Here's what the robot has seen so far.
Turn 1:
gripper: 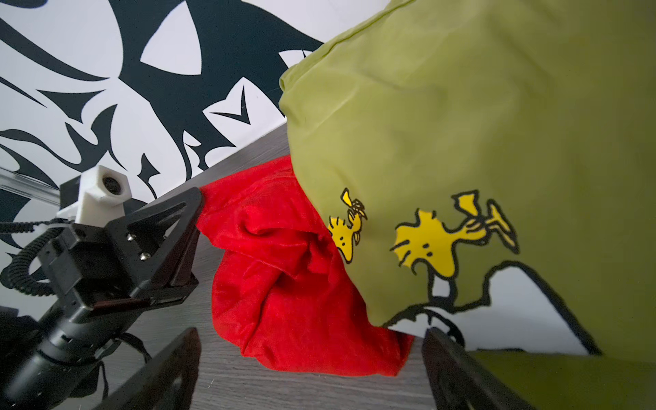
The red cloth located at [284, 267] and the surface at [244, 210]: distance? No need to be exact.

2 inches

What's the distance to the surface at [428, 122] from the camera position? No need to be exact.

5 inches

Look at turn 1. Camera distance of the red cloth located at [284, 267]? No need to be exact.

7 inches

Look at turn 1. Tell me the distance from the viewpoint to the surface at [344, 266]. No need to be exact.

6 inches

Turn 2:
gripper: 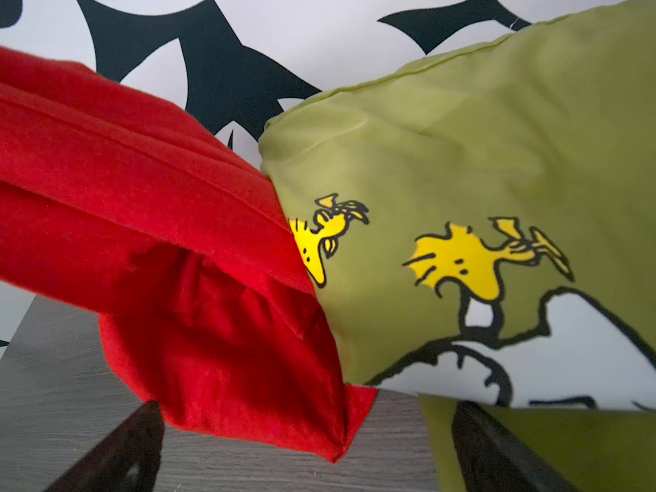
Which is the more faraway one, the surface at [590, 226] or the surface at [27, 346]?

the surface at [27, 346]

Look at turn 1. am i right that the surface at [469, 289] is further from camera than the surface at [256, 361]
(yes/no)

no

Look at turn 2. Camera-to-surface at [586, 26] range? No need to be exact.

8 inches

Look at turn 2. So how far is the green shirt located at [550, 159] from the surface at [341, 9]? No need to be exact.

9 inches

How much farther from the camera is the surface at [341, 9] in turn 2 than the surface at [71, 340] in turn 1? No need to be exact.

4 inches

